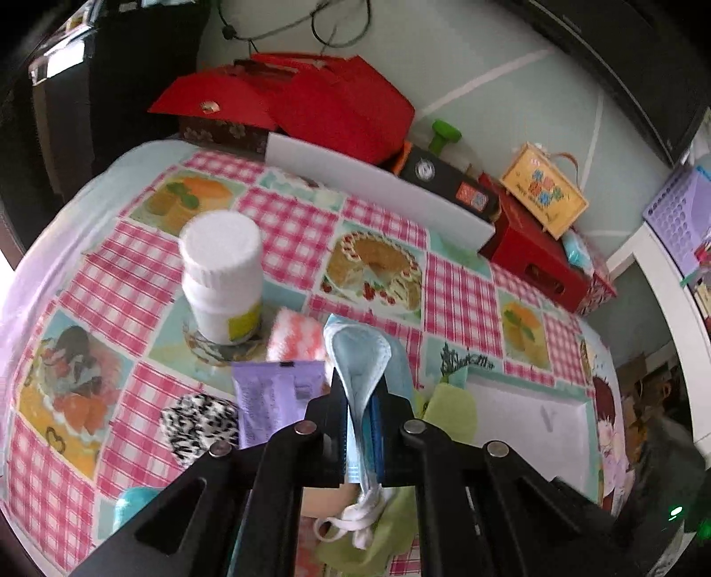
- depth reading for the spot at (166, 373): 17 centimeters
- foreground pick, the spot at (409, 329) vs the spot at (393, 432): the spot at (393, 432)
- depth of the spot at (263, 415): 15 centimeters
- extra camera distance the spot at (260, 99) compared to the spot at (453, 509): 31 centimeters
